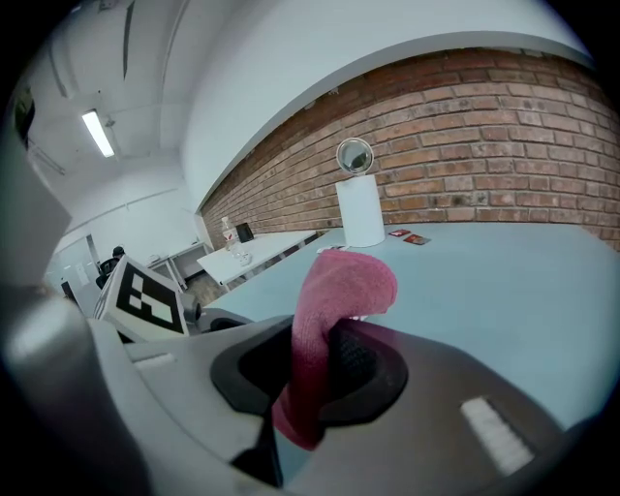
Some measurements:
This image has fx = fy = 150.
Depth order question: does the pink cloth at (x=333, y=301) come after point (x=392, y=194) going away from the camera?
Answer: No.
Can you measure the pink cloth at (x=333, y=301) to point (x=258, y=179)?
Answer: 1227 millimetres.
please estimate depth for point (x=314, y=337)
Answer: 80 millimetres.
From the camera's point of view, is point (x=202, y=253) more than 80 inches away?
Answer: Yes.
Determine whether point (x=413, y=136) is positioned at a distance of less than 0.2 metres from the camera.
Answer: No.
